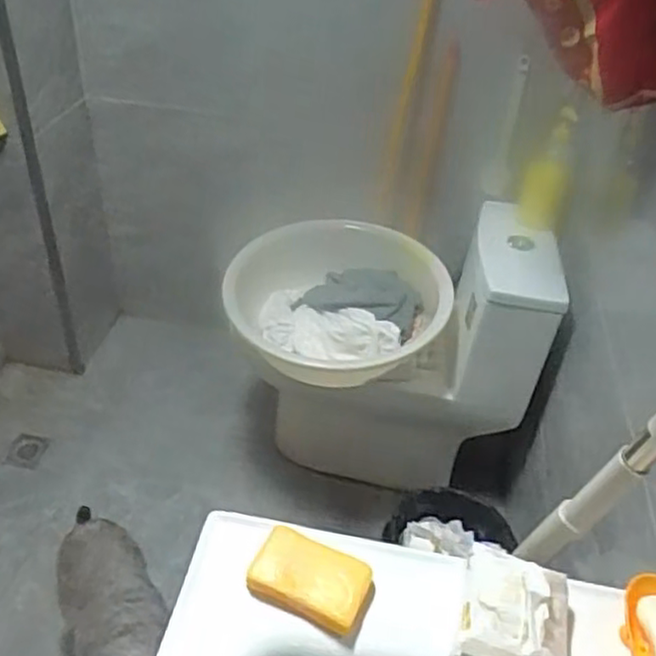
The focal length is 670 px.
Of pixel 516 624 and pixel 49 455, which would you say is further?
pixel 49 455

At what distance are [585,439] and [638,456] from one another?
68.2 centimetres

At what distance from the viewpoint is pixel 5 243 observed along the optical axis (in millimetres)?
1616

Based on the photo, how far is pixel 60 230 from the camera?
184.0 centimetres

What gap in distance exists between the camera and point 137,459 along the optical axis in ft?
5.44

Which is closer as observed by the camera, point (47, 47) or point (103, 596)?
point (103, 596)

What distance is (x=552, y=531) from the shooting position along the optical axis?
27.88 inches

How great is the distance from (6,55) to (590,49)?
3.836 feet

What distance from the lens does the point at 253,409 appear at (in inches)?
68.65

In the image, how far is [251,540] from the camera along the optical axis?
67.7cm

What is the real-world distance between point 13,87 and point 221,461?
978mm

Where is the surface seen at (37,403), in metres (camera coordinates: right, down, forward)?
(-0.762, 0.195, 1.781)

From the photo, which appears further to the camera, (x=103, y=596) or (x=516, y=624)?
(x=103, y=596)

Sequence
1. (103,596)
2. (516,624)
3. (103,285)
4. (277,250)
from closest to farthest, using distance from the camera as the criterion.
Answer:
(516,624) < (103,596) < (277,250) < (103,285)

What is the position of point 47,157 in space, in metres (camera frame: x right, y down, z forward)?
(-0.736, -0.446, 1.723)

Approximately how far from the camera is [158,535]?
4.983 ft

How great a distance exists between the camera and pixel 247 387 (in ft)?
5.76

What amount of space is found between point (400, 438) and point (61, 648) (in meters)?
0.81

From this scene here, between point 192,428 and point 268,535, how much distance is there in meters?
1.11

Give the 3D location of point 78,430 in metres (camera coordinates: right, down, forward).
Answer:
(-0.626, 0.254, 1.707)

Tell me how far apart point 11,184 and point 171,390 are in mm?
654

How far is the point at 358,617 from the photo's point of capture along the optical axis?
24.53 inches

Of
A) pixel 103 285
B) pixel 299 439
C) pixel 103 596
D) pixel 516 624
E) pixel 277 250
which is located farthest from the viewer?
pixel 103 285
